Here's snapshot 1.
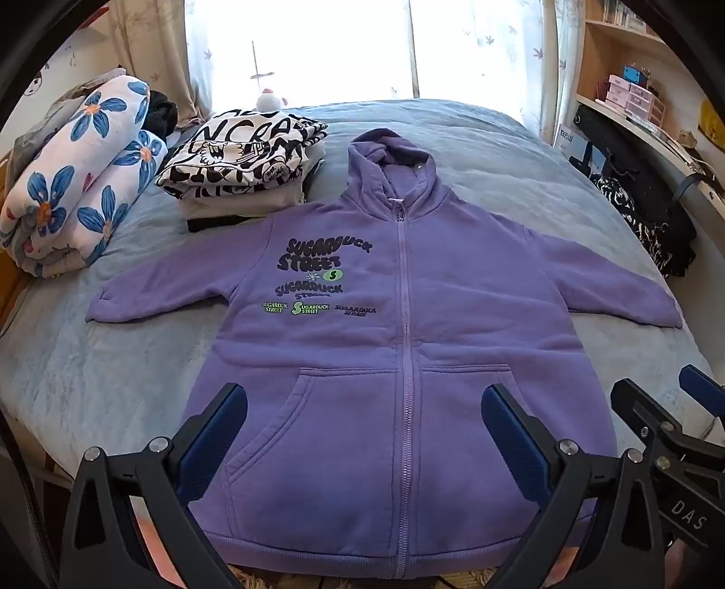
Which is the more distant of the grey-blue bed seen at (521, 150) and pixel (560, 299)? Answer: the grey-blue bed seen at (521, 150)
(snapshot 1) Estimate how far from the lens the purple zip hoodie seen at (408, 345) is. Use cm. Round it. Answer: 31 cm
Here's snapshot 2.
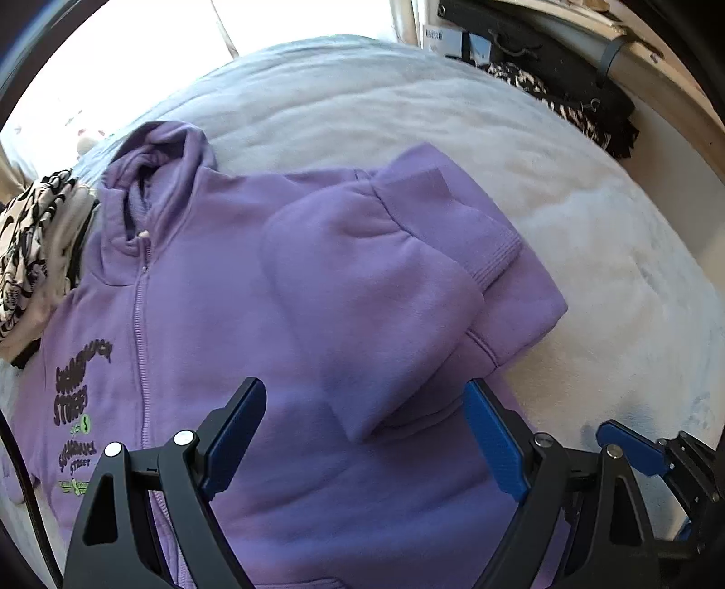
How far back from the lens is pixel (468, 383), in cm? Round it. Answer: 10 cm
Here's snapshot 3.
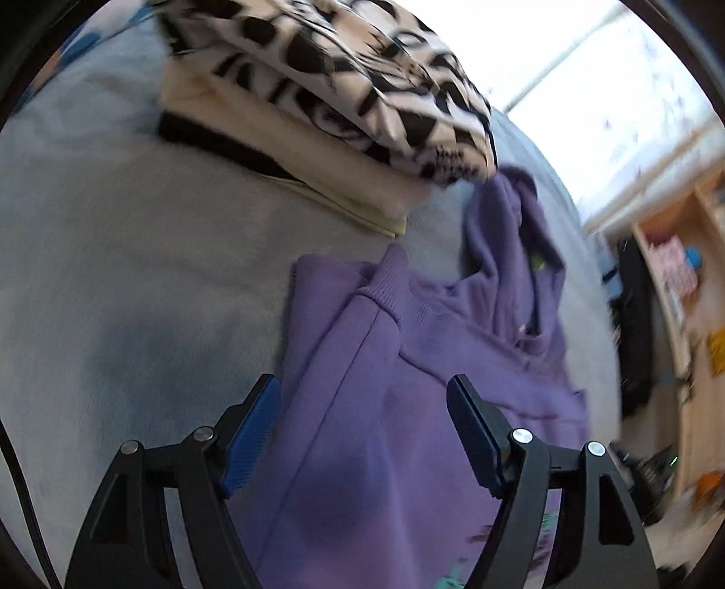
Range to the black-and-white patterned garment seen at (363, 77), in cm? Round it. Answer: 11 cm
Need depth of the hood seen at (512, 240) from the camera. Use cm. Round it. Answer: 28 cm
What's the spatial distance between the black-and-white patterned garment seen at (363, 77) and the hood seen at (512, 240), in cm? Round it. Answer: 24 cm
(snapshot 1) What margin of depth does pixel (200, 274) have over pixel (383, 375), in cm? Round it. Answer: 13 cm
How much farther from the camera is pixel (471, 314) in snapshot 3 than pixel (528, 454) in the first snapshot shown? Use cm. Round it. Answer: 17 cm
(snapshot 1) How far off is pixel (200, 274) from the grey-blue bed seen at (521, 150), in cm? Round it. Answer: 94 cm
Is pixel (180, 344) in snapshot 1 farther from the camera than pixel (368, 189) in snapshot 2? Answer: yes
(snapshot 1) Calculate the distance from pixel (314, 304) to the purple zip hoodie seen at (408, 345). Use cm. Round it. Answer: 13 cm
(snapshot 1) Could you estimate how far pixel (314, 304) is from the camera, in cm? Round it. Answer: 35 cm
